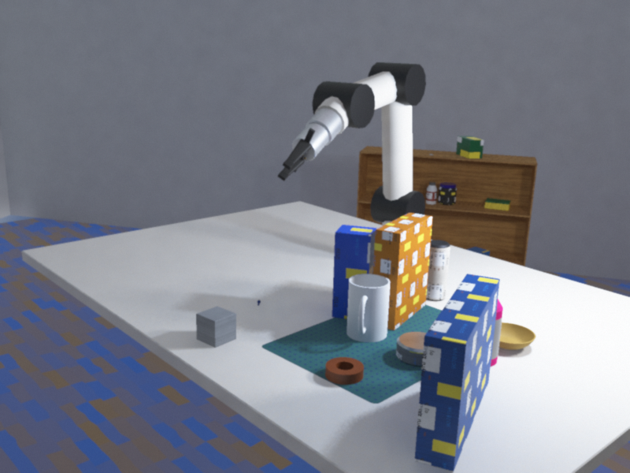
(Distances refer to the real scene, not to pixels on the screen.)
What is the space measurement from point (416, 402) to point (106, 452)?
1639mm

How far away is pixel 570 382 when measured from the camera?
1.185 metres

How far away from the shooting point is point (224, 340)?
4.248 feet

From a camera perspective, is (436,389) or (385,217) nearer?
(436,389)

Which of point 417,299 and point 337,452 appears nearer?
point 337,452

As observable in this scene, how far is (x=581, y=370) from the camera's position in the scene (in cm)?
122.9

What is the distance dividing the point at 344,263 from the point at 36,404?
72.48 inches

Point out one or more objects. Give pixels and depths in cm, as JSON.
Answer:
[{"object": "mug", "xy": [368, 307], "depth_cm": 130.1}, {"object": "block", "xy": [216, 326], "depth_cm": 126.9}, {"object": "bowl", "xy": [515, 336], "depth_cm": 135.1}]

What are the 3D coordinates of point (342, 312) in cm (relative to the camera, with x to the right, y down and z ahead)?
(5.8, 16.2, 142.6)

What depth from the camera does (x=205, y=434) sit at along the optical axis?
98.40 inches

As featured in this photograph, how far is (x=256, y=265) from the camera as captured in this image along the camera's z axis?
1752 millimetres

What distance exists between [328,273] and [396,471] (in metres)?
0.819

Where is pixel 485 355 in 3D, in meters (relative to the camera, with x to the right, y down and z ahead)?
(0.276, 0.193, 1.082)

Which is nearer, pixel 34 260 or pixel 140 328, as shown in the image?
pixel 140 328

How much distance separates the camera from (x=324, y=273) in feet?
5.599

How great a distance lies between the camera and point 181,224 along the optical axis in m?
2.113

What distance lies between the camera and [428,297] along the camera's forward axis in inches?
60.68

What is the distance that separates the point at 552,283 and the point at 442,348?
89.7 cm
